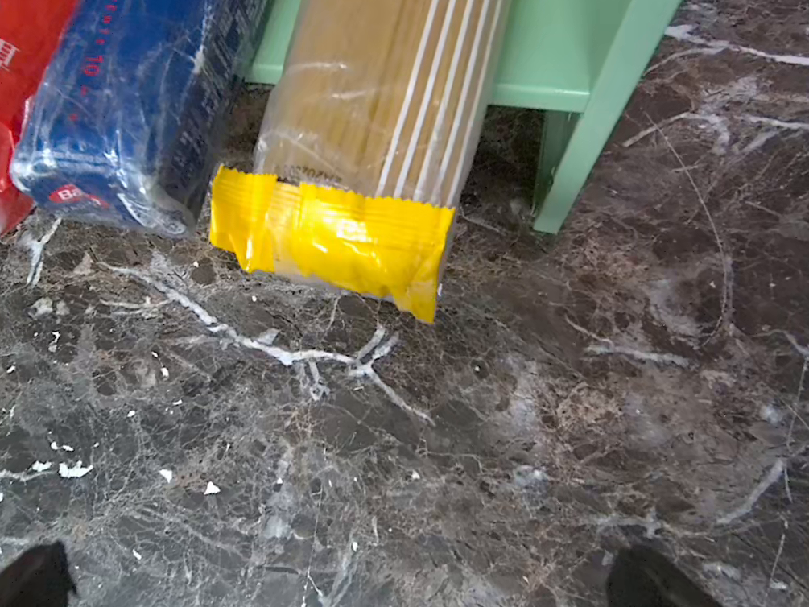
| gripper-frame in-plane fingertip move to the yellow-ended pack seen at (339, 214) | 0.003 m to the right; 0.027 m up |
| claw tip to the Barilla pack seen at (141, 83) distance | 0.147 m |
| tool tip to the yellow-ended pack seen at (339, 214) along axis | 0.088 m |
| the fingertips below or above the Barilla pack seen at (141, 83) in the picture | below |
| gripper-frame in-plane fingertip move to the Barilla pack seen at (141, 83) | 0.061 m to the left; 0.057 m up |
